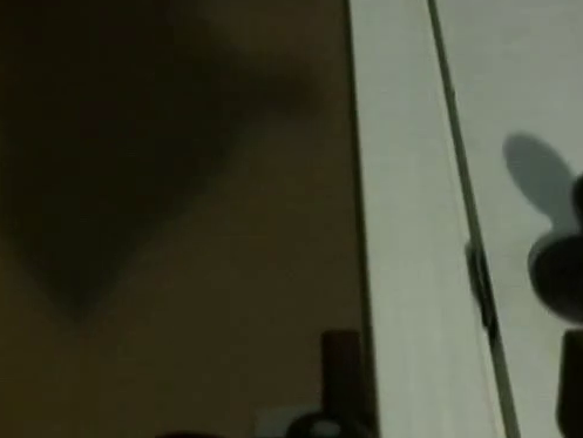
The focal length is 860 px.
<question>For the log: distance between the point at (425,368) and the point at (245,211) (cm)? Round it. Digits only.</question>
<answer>14</answer>
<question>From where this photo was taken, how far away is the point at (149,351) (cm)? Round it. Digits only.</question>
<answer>44</answer>
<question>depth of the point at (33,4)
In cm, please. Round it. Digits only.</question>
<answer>60</answer>
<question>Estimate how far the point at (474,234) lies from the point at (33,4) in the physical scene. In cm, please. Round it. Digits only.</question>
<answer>34</answer>
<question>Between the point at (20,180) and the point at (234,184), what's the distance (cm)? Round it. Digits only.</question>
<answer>13</answer>
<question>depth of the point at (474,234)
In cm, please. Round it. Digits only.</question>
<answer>47</answer>
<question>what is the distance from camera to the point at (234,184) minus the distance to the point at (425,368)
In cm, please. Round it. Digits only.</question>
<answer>8</answer>
